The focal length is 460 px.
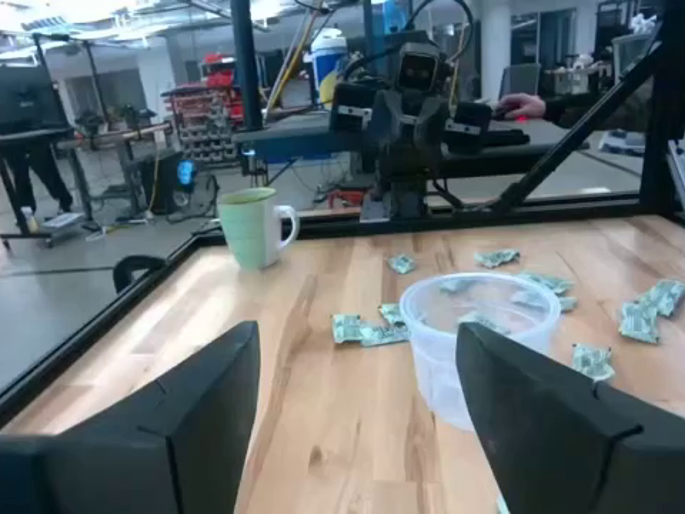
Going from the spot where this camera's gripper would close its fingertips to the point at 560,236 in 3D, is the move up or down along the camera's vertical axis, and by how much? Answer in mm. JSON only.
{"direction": "up", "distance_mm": 43}

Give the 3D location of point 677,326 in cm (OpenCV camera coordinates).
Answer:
(25.0, 5.2, 35.6)

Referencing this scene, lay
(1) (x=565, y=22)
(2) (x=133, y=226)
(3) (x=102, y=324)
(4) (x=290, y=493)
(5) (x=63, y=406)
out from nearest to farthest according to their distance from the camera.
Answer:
(4) (x=290, y=493) < (5) (x=63, y=406) < (3) (x=102, y=324) < (2) (x=133, y=226) < (1) (x=565, y=22)

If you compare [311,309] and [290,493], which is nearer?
[290,493]

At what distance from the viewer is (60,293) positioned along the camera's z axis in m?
2.441

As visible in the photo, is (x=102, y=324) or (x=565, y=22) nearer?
(x=102, y=324)

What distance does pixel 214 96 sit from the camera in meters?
3.593

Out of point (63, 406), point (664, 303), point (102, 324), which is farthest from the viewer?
point (102, 324)

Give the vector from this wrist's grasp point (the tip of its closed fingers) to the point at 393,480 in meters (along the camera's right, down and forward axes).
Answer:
(0.024, 0.105, 0.150)

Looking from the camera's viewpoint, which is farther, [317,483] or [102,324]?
[102,324]

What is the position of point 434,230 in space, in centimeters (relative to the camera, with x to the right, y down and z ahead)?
(11.4, -3.3, 58.8)

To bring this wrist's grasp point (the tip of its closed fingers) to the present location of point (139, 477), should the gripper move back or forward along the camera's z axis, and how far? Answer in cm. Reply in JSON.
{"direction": "back", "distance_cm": 6.2}

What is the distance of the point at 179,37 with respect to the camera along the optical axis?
377.0cm

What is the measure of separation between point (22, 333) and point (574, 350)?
2.430 m

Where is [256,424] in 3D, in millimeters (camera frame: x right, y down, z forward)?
(-59, 114, 309)

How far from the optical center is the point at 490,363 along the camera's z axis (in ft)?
0.295

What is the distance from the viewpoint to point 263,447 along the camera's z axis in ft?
0.952

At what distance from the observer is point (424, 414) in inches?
11.91

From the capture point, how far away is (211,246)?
0.614m

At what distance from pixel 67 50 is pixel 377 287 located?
172.94 inches

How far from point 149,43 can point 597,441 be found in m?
4.426

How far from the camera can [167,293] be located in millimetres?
500

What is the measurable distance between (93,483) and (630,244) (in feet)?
1.769

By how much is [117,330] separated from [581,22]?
13.958 feet

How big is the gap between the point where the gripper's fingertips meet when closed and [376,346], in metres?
0.270

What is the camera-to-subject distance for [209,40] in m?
3.822

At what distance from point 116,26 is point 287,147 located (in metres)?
3.596
